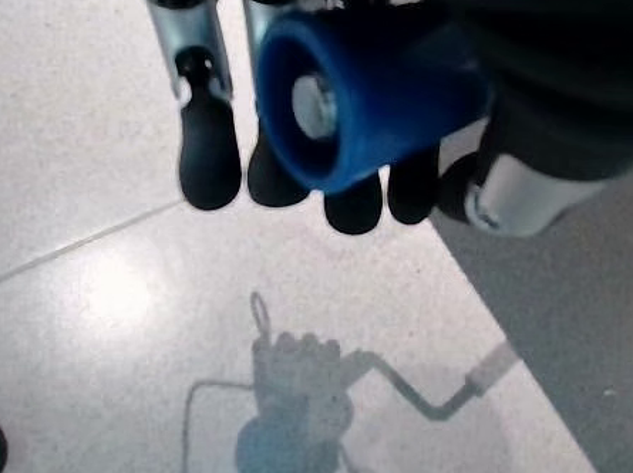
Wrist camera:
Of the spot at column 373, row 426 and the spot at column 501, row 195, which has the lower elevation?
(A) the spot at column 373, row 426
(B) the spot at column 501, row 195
(A)
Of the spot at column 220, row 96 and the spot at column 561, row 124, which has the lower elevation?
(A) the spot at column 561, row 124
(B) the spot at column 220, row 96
(B)
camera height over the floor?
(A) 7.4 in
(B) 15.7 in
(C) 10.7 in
(B)
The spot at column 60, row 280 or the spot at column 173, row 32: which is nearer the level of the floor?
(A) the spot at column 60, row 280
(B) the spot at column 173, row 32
(A)
